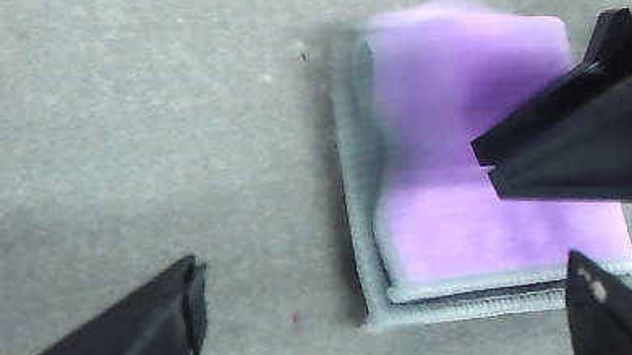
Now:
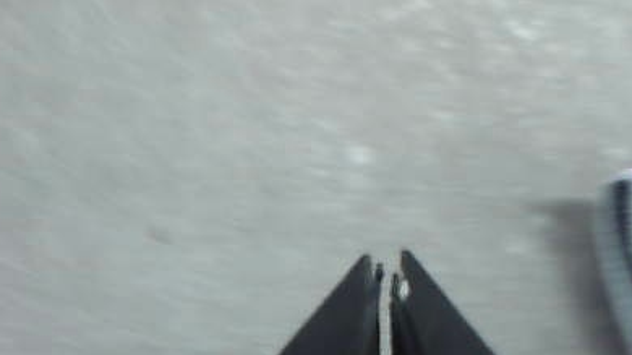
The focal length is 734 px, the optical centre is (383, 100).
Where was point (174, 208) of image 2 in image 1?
out of view
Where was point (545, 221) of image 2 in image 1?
[298, 48]
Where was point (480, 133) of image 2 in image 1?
out of view
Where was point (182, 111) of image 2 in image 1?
out of view
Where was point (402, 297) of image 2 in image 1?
on the gripper
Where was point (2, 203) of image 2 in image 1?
out of view
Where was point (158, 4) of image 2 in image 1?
out of view
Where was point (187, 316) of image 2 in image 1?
out of view
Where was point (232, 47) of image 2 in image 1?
out of view
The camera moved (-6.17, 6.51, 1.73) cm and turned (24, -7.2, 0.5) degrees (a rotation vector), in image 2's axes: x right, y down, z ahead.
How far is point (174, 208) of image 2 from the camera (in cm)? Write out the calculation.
Match in image 1: out of view, so can't triangulate
Depth: about 25.7 cm
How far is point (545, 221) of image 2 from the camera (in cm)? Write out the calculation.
Match in image 1: (298, 48)
Lens distortion: small
Corrected for the turn = (298, 48) rotated by (-24, 7.2, -0.5) degrees = (391, 366)
Shift in x = 391 - 545 = -154 px
Pixels from centre = 391 - 383 = 8 px
Depth = (focal length * move right - pixels from centre * move ahead) / shift = (734 * (-6.17) - 8 * 1.73) / (-154) = (-4528.78 - 13.84) / (-154) = -4542.62 / (-154) = 29.5 cm
